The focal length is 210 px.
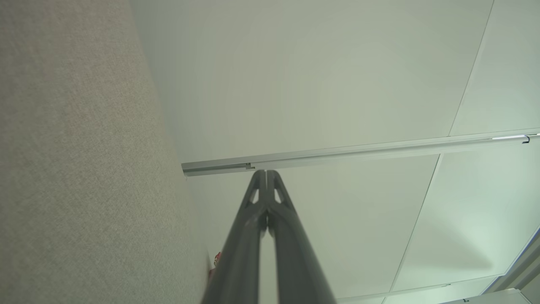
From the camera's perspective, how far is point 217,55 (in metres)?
0.48

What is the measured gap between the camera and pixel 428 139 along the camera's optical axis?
590mm

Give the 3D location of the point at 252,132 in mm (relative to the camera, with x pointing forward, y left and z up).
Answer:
(565, 46, 40)

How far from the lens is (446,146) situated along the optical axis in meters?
0.61

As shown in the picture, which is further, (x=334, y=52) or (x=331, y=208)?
(x=331, y=208)

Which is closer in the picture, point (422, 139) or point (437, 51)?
point (437, 51)

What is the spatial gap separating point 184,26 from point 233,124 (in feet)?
0.83

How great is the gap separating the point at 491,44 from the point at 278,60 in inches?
20.67

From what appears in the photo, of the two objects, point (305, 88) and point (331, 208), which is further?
point (331, 208)

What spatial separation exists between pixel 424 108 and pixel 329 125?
25.6 centimetres

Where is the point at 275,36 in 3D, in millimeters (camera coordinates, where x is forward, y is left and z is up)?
(462, -13, 249)

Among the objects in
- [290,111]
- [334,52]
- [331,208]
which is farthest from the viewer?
[331,208]

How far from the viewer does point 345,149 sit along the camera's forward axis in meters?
0.60

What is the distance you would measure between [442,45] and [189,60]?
0.60 meters

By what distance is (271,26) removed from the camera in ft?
1.49

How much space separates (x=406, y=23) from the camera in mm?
454

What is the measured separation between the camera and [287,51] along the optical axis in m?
0.47

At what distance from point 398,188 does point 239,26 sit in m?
0.68

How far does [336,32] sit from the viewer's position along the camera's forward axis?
45.6cm

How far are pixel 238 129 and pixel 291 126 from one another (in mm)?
144

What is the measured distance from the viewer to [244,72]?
49.3cm

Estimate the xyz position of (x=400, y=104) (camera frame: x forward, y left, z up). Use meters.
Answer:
(0.533, -0.341, 0.111)

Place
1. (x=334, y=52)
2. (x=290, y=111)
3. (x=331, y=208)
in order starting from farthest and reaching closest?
(x=331, y=208) > (x=290, y=111) > (x=334, y=52)
